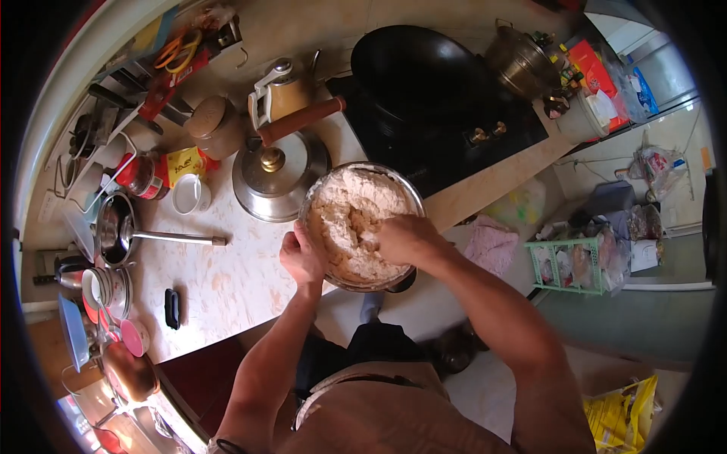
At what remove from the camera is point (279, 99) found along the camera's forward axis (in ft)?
1.465

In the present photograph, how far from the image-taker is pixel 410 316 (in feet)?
3.827

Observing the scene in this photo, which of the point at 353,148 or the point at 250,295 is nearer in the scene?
the point at 250,295

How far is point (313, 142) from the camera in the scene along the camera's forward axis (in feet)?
1.728

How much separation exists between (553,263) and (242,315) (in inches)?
53.65

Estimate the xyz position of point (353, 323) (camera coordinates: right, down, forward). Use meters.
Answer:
(-0.083, 0.525, 1.185)

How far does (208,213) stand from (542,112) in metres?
1.056

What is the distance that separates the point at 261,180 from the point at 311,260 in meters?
0.284

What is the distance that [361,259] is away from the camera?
43.3cm

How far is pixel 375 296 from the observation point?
1.178 meters

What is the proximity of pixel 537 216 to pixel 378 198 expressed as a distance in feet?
3.118

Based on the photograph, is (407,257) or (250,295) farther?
(250,295)

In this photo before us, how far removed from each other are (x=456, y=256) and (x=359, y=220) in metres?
0.225

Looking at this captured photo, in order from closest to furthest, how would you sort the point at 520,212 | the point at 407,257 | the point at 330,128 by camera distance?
the point at 407,257, the point at 330,128, the point at 520,212

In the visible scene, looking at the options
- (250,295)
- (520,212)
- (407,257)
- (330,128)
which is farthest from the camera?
(520,212)

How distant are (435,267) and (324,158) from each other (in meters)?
0.363

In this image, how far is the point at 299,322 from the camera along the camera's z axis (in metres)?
0.331

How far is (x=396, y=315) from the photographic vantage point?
118.5cm

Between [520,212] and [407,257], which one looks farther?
[520,212]

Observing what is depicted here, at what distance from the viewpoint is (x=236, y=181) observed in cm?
45.6

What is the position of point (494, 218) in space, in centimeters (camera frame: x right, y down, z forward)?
(74.6, -5.0, 123.9)

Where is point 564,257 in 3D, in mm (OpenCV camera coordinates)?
(966, 149, 838)

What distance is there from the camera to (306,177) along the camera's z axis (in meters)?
0.454
